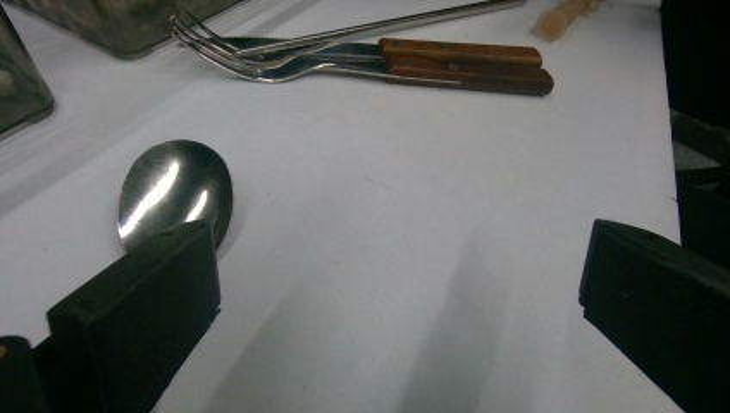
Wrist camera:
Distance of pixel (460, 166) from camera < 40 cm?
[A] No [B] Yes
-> [B] Yes
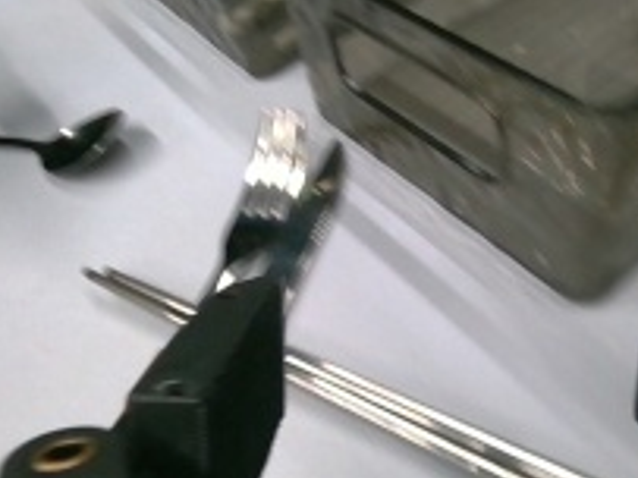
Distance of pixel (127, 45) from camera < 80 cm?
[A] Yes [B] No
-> [A] Yes
